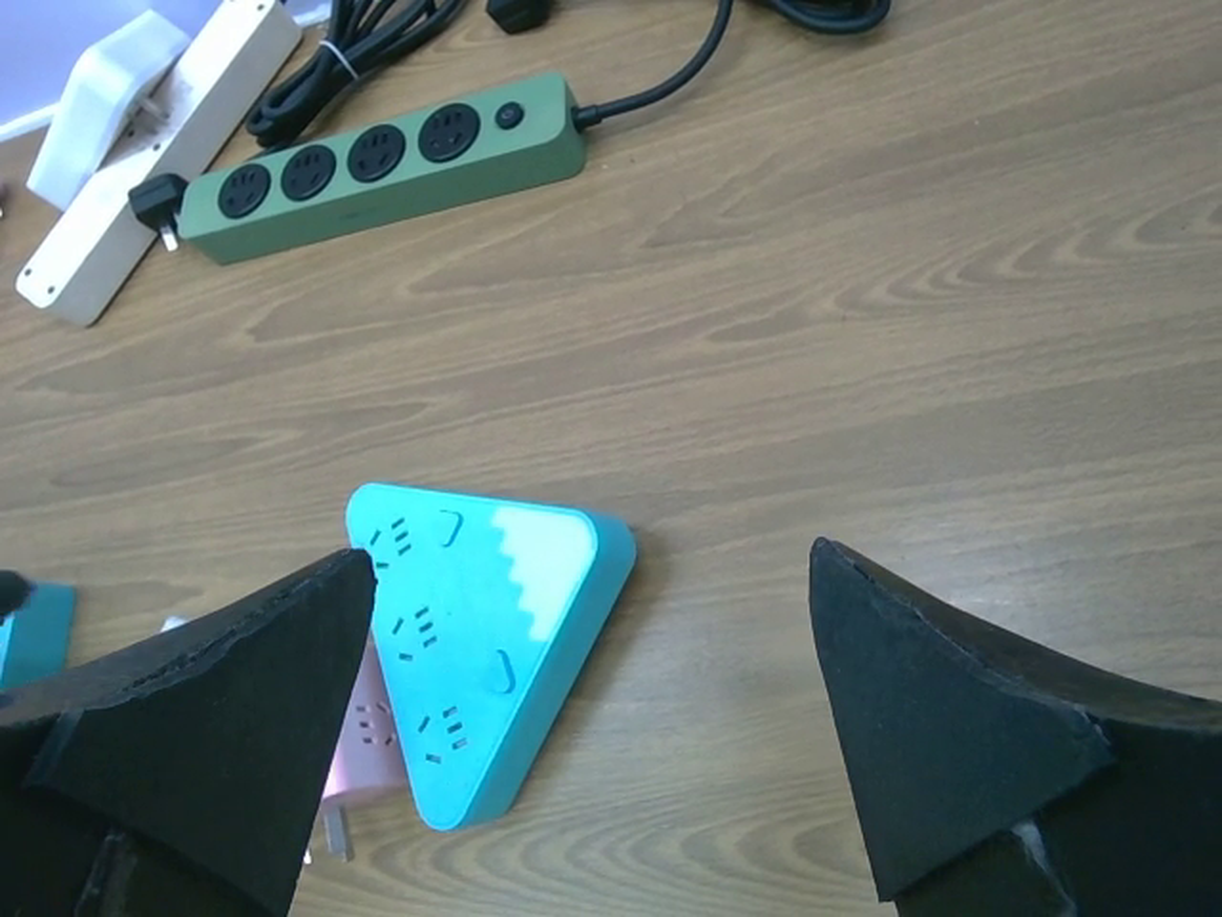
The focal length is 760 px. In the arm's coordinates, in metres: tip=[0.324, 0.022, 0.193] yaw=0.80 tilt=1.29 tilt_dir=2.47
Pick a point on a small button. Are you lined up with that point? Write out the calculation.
Small button: pixel (510, 113)
Spot straight below the gripper: (744, 668)
Offset right in the image ≈ -0.089 m
Offset up in the image ≈ 0.274 m
Image right, in the arm's axes = (cos(yaw), sin(yaw)) = (cos(0.80), sin(0.80)) = (0.697, 0.717)
Image up, in the arm's axes = (-sin(yaw), cos(yaw)) = (-0.717, 0.697)
Move = offset right × image right + offset up × image up = -0.089 × (0.697, 0.717) + 0.274 × (-0.717, 0.697) = (-0.258, 0.127) m
New position = tip + move = (0.324, 0.022) + (-0.258, 0.127) = (0.066, 0.149) m
Length of the move = √((-0.258)² + 0.127²) = 0.288 m
Lined up (within 0.02 m)? 0.288 ≥ 0.02, so no
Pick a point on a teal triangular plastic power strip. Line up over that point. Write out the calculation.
Teal triangular plastic power strip: pixel (499, 591)
Spot straight below the gripper: (744, 668)
Offset right in the image ≈ -0.084 m
Offset up in the image ≈ 0.028 m
Image right, in the arm's axes = (cos(yaw), sin(yaw)) = (cos(0.80), sin(0.80)) = (0.697, 0.717)
Image up, in the arm's axes = (-sin(yaw), cos(yaw)) = (-0.717, 0.697)
Move = offset right × image right + offset up × image up = -0.084 × (0.697, 0.717) + 0.028 × (-0.717, 0.697) = (-0.079, -0.041) m
New position = tip + move = (0.324, 0.022) + (-0.079, -0.041) = (0.245, -0.019) m
Length of the move = √((-0.079)² + (-0.041)²) = 0.089 m
Already lined up (within 0.02 m)? 0.089 ≥ 0.02, so no
